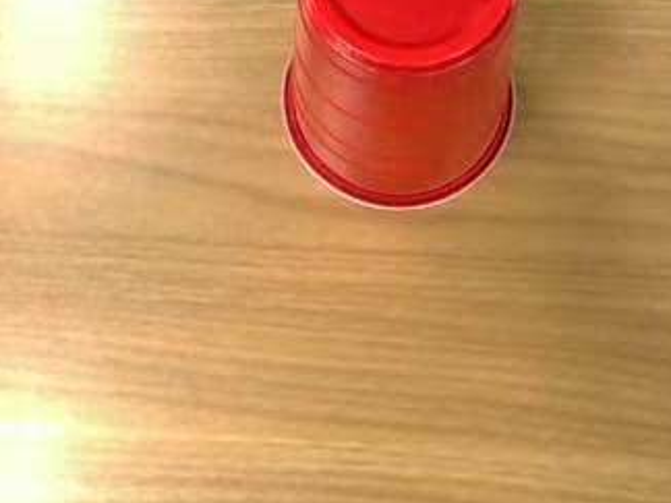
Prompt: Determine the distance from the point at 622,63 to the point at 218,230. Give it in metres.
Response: 0.181

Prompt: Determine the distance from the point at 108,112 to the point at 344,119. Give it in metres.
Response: 0.125

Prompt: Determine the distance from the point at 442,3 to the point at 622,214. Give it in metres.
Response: 0.142

